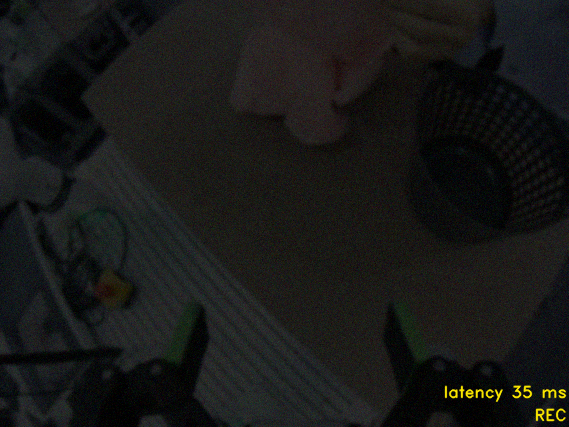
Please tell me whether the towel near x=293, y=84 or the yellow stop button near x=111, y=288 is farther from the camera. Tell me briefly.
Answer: The farther one is the yellow stop button.
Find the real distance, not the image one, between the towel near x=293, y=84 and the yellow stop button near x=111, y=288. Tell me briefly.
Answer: The distance is about 60.6 cm.
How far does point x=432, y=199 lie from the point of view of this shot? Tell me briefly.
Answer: Maybe 38.8 cm.
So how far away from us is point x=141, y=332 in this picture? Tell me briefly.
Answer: It's roughly 71.4 cm from the lens.
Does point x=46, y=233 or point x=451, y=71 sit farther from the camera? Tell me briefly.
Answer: My answer is point x=46, y=233.
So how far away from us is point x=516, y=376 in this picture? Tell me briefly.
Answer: Its depth is about 112.7 cm.
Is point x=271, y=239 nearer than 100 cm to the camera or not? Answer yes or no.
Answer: yes
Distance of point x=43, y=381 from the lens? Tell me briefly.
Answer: It's about 66.0 cm away.
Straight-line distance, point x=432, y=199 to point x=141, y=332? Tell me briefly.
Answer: Straight line: 71.0 cm.
